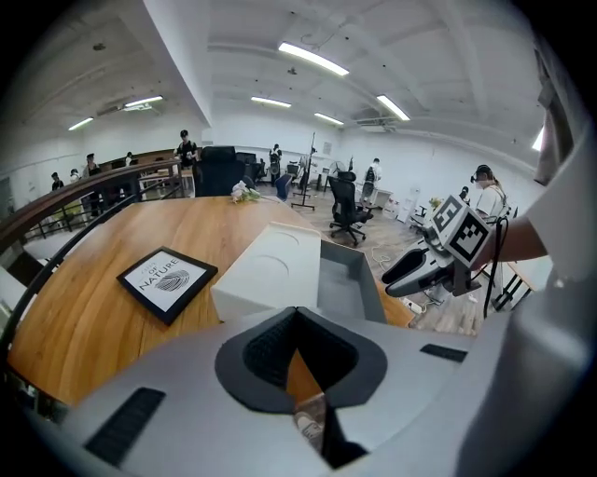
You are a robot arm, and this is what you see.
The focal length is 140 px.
box visible? -> yes
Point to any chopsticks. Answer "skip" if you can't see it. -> skip
How far back from the lens is pixel [384, 252]? -> 197.6 centimetres
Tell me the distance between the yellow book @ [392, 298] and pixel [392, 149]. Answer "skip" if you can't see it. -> skip
What is the true 3D distance from pixel [389, 187] to pixel [294, 279]? -> 509.0 centimetres
